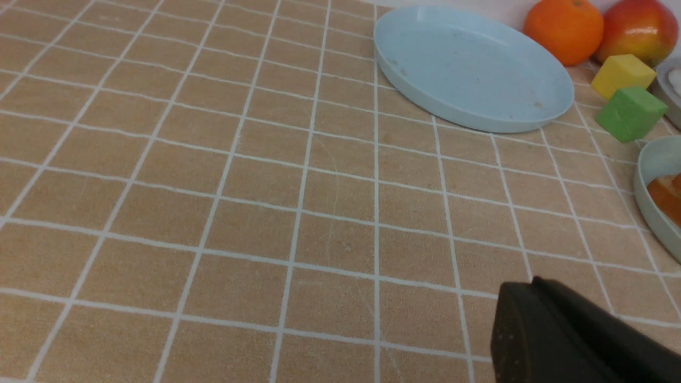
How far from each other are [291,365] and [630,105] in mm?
360

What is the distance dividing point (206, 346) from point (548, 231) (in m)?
0.224

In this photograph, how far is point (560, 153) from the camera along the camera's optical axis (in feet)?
1.259

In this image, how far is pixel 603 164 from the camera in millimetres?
388

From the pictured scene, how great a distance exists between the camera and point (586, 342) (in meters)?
0.091

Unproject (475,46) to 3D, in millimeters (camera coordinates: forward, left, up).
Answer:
(471, -129, 148)

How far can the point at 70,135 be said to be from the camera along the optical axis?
0.280 m

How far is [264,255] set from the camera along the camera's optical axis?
25.0 centimetres

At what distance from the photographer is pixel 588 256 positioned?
307mm

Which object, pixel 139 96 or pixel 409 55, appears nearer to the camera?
pixel 139 96

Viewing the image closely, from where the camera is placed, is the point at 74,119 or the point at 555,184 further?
the point at 555,184

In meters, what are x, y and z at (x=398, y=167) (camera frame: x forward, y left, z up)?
(0.326, -0.037, 0.020)

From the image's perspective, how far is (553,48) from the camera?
0.474m

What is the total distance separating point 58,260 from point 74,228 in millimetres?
20

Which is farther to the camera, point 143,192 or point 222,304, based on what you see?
point 143,192

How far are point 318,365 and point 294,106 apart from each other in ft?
0.647

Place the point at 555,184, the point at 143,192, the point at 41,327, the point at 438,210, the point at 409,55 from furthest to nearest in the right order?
the point at 409,55 → the point at 555,184 → the point at 438,210 → the point at 143,192 → the point at 41,327

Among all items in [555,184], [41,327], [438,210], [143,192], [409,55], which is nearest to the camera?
[41,327]

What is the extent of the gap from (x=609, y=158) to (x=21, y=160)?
0.415 m

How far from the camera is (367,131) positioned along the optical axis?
0.348 meters

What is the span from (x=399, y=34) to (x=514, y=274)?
0.874 feet

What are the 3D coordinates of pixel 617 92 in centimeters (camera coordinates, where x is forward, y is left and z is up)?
(41.3, -23.5, 9.0)

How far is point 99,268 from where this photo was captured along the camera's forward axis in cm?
22.5
